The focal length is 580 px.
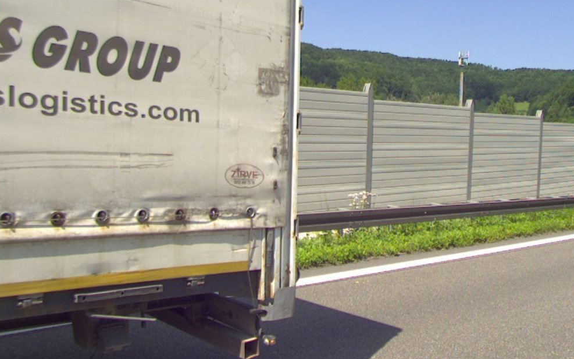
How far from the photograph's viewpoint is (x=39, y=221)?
8.17 feet

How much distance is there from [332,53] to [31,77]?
171cm

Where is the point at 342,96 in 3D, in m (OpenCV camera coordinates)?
(1.18, -1.69, 12.13)

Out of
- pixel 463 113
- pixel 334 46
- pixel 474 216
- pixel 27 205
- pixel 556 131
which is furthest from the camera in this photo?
pixel 556 131

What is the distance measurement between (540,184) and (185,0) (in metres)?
17.3

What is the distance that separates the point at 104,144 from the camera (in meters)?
2.65

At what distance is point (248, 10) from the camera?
313 cm

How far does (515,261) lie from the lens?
29.6ft

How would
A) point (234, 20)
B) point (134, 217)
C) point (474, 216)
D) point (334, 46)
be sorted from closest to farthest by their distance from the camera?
point (134, 217) → point (234, 20) → point (334, 46) → point (474, 216)

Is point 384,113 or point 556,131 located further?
point 556,131

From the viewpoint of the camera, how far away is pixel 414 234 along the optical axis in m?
10.6

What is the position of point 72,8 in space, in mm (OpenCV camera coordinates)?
(-952, -734, 2590)

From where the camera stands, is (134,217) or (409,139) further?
(409,139)

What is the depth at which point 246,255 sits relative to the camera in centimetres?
833

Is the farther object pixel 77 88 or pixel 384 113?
pixel 384 113

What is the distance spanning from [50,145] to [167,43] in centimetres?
72

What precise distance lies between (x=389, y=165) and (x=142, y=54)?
432 inches

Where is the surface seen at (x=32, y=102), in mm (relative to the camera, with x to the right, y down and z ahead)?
(-1065, -314, 2453)

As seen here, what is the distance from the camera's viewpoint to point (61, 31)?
2524mm

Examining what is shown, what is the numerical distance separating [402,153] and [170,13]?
11143 mm

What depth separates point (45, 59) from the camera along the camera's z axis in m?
2.48

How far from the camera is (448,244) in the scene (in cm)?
1052

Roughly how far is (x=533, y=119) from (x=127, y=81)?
16.9m
